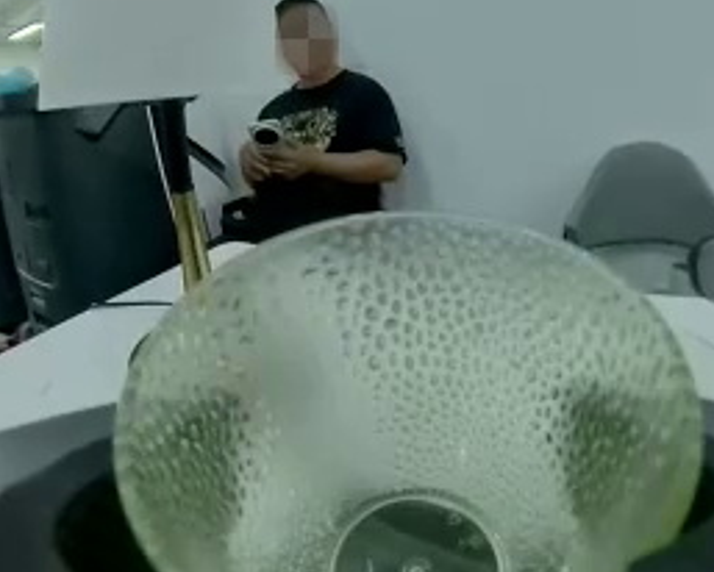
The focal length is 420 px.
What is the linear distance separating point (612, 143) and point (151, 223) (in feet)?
4.385

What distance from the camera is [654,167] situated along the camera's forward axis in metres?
0.910

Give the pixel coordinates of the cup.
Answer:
(409, 426)

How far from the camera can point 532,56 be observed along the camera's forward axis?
95.8 cm

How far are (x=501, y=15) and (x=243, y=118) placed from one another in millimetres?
927

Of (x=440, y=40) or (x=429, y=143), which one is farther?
(x=429, y=143)

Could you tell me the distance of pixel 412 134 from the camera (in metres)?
1.205

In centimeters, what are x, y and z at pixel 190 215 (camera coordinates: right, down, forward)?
(-11.2, -4.4, 27.2)

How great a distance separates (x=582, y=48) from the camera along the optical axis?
89.0 cm

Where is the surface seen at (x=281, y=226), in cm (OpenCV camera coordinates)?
(-19.4, -14.9, 106.9)

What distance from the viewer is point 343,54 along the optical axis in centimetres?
118.5

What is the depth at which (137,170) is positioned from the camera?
42.61 inches

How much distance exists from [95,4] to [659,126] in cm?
122.2

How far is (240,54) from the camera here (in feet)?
0.653

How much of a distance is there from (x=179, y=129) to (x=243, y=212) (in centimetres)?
98.1

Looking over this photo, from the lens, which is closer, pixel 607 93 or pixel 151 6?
pixel 151 6

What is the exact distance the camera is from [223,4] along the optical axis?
0.610ft

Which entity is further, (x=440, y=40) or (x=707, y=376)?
(x=440, y=40)
